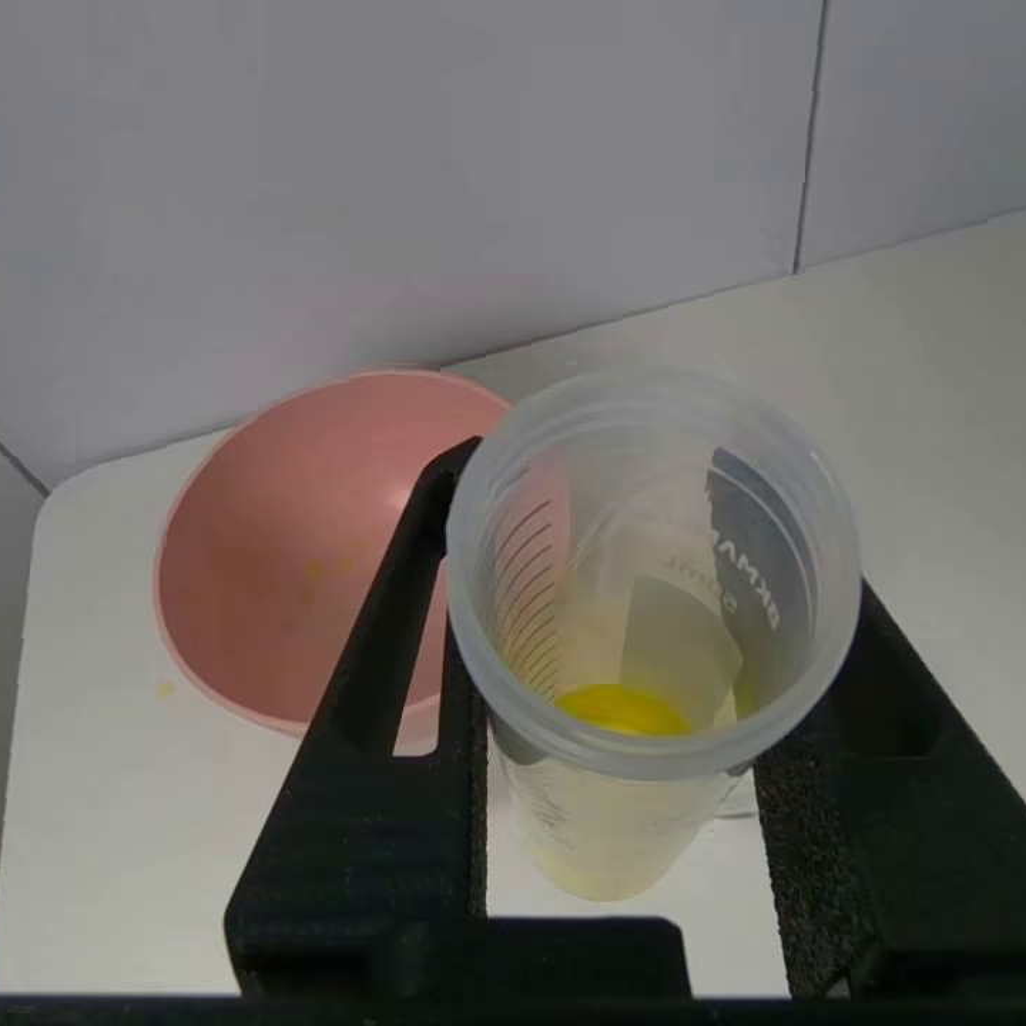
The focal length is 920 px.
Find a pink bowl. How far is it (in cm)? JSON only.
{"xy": [287, 508], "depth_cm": 39.0}
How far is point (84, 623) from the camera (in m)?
0.430
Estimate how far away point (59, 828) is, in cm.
37.6
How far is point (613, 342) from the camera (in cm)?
47.0
